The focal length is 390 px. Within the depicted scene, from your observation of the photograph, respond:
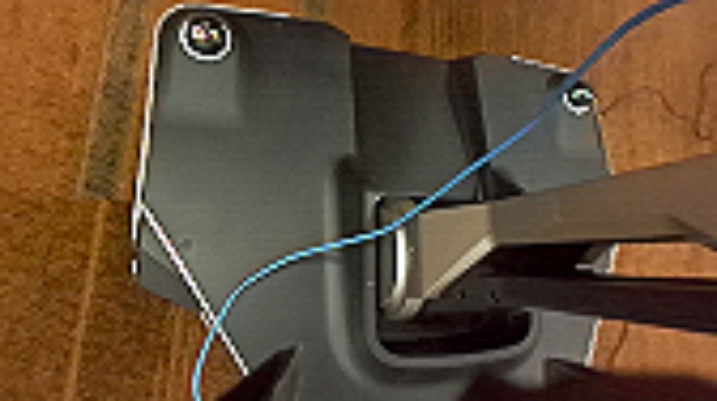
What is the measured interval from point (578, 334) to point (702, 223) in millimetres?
403

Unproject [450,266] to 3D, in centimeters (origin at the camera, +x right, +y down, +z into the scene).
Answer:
(7.2, 5.2, 30.5)

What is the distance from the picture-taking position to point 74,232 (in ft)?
2.024

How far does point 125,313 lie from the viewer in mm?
628

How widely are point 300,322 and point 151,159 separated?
0.718 feet

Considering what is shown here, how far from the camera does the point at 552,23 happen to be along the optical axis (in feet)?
3.195

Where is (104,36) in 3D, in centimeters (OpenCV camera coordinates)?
(-43.1, -28.0, 65.7)

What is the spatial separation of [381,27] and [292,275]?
0.633m

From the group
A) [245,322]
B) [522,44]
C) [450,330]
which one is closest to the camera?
[245,322]

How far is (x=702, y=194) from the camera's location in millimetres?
166

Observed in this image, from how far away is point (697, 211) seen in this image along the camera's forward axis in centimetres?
16.4

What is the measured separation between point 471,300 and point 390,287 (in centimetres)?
7.3

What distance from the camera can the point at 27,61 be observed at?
624mm

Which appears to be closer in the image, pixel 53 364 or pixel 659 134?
pixel 53 364

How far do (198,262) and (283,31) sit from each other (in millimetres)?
284

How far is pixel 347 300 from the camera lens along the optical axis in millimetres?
387

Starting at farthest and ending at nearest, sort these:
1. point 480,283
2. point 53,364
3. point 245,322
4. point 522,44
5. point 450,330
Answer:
point 522,44, point 53,364, point 450,330, point 245,322, point 480,283

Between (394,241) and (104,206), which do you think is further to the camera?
(104,206)

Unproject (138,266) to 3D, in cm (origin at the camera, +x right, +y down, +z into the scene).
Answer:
(-21.9, 6.6, 38.7)

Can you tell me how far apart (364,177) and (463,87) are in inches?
8.75

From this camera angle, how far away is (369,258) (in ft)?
1.258

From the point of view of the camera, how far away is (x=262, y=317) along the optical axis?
372mm

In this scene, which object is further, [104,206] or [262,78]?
[104,206]
